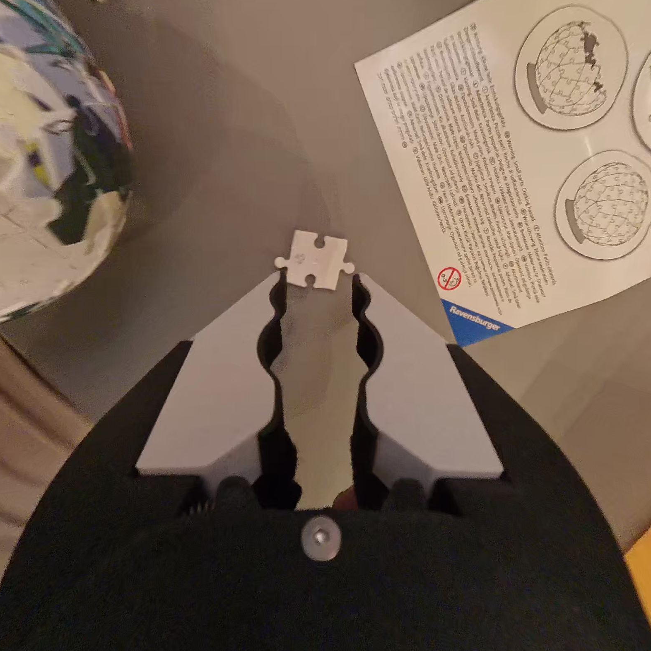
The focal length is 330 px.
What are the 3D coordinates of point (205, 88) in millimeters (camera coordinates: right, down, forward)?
(-57, -114, 152)

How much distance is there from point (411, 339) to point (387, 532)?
54 millimetres

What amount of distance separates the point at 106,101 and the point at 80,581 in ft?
0.418

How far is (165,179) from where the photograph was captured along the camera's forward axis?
0.163 m

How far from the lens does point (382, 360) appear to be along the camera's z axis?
0.089 m

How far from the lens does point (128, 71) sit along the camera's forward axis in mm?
151

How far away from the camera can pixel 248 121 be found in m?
0.156

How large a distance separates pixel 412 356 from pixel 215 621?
0.066m

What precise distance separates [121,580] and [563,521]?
6.8cm

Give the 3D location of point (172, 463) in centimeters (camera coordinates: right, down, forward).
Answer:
(-2.9, 2.6, 6.5)

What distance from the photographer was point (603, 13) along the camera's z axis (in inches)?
5.56

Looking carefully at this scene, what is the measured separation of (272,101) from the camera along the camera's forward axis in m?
0.153

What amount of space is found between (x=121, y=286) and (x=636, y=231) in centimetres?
26.4

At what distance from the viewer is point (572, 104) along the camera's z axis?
0.150 metres

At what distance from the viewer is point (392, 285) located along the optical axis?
0.174 meters

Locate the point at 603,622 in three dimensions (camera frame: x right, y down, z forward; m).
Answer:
(0.038, 0.040, 0.048)

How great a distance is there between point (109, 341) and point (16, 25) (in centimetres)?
14.2

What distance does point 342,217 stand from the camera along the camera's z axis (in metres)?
0.166
